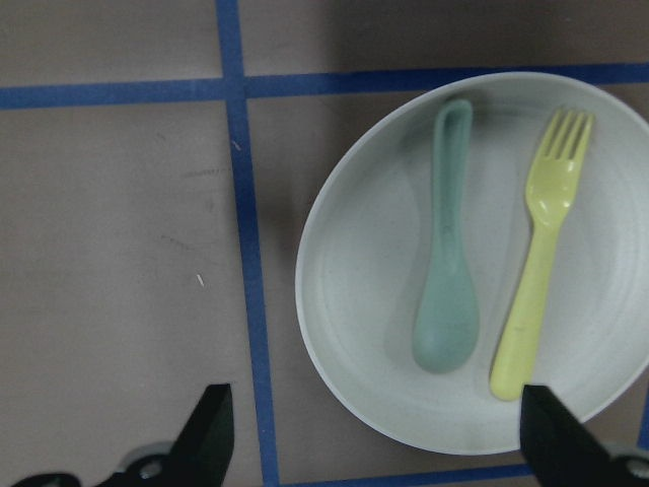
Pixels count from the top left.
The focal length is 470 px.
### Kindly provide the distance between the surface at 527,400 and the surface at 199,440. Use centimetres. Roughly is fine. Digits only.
9

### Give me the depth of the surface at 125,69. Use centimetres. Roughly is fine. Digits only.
22

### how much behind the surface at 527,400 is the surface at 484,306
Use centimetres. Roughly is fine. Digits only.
14

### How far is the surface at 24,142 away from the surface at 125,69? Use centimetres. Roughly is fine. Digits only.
6

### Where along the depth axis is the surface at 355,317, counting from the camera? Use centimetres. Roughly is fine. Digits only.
27

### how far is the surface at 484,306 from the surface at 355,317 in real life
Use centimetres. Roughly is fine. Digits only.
7

